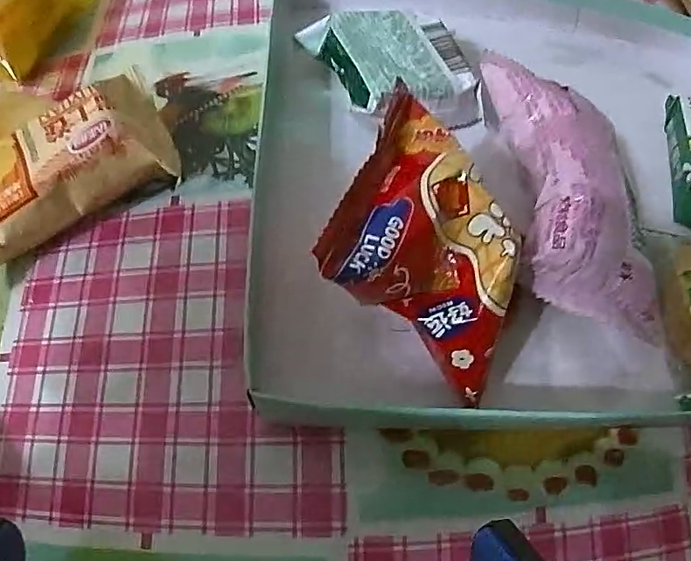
How far away does the point at (34, 219) sit from the point where this was shot (millimeters)?

174 mm

Is it more than 100 mm from the camera to the point at (690, 311)?

yep

I want to know how far the point at (468, 539) is from the point at (602, 120). In millimeters, please.

148 mm

